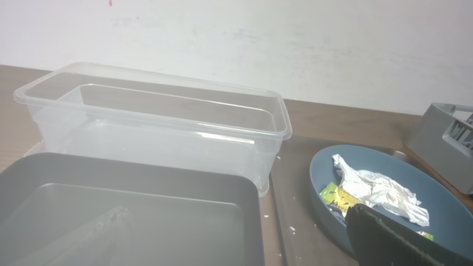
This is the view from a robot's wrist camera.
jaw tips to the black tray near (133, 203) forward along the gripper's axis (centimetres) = 14.7
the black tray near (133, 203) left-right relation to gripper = left
